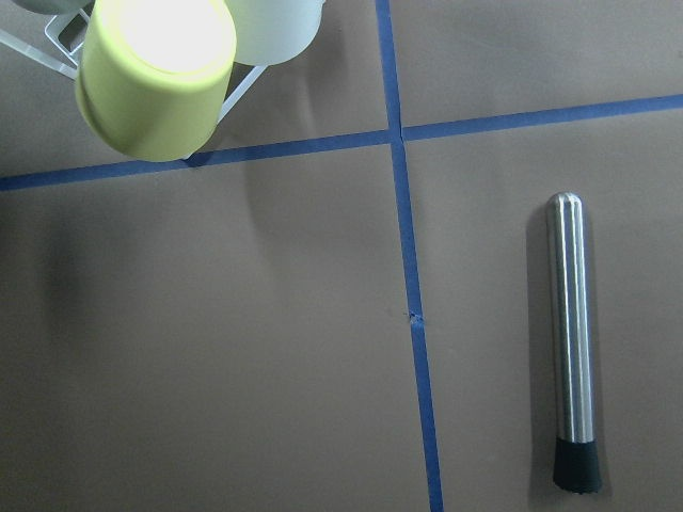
Q1. What distance is there between point (x=59, y=143) and point (x=649, y=458)?
1: 19 inches
2: 32 inches
A1. 1: 19 inches

Q2. If I'm looking through this camera, how far away is point (x=638, y=50)?
1: 8 inches
2: 14 inches
A2. 2: 14 inches

Q3. How much distance separates the camera from point (x=139, y=340)?
1: 15 inches
2: 29 inches
A3. 1: 15 inches

Q4. What's the range from the camera to point (x=59, y=143)?
1: 25 inches
2: 8 inches
3: 14 inches
A4. 3: 14 inches

Q5. What's the camera's distance to point (x=623, y=354)?
1: 9 inches
2: 14 inches
A5. 2: 14 inches

